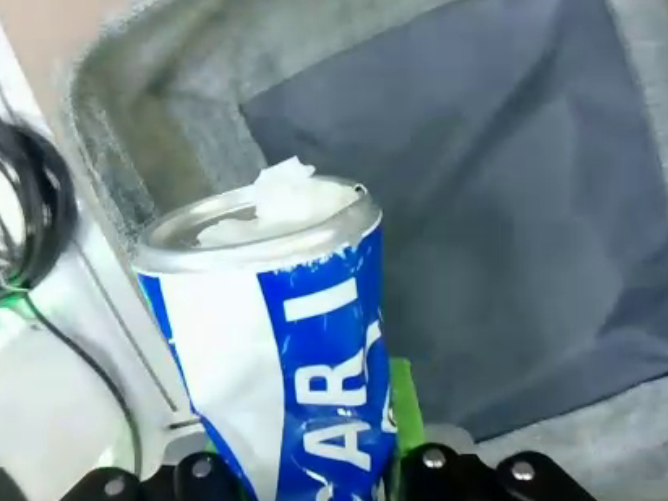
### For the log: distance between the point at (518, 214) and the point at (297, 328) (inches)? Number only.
6.9

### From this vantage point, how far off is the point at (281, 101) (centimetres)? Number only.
23.5

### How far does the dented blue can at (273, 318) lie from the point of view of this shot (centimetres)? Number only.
9.1

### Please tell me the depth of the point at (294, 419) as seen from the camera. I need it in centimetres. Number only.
9.6

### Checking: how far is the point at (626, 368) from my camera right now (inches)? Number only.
10.3

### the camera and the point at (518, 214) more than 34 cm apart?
Nope.

